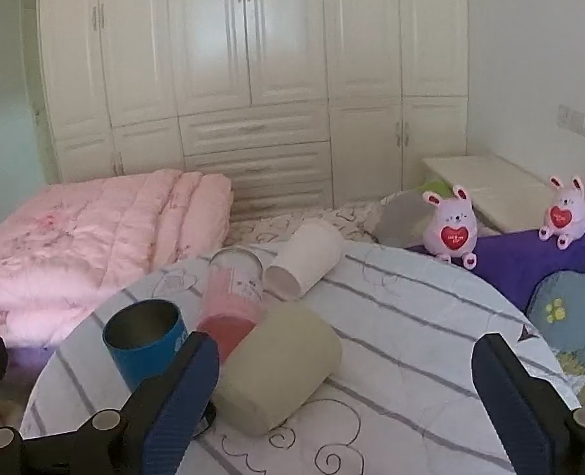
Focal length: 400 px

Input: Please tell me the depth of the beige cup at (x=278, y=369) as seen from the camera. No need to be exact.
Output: 290 mm
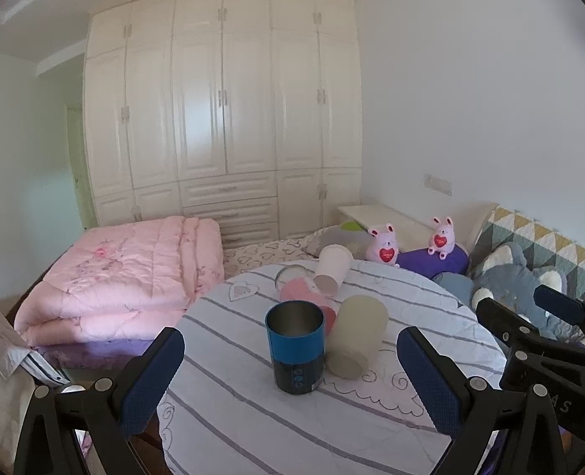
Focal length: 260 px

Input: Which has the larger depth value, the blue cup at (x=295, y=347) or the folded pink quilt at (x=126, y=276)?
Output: The folded pink quilt
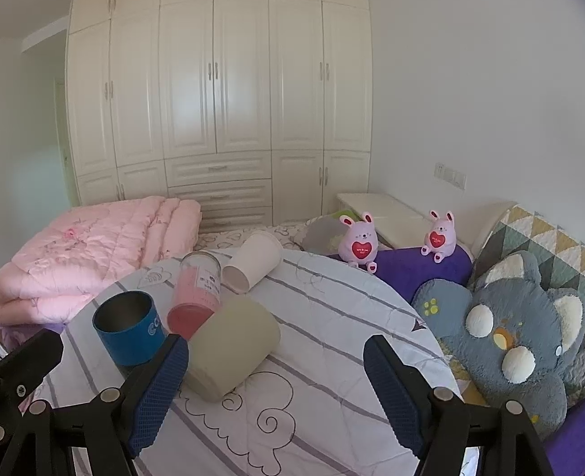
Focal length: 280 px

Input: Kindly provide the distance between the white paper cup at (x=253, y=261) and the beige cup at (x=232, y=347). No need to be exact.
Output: 184 mm
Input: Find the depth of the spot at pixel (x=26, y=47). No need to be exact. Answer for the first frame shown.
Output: 2613 mm
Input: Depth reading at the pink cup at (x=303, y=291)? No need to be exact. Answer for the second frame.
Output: 380 mm
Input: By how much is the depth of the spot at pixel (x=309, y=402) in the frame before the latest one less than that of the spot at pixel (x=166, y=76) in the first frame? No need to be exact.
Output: 1589 mm
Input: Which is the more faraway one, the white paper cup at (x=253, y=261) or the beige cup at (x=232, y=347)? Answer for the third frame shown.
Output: The white paper cup
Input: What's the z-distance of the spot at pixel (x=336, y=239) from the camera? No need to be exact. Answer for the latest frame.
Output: 1238 mm
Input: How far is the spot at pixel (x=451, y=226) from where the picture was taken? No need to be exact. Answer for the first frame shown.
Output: 724 mm
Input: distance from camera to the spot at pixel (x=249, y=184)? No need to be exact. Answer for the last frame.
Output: 1979 mm
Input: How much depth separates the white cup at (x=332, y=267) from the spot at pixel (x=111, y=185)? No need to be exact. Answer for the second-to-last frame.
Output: 1180 mm
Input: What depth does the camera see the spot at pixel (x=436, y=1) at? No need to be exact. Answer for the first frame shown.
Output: 1708 mm
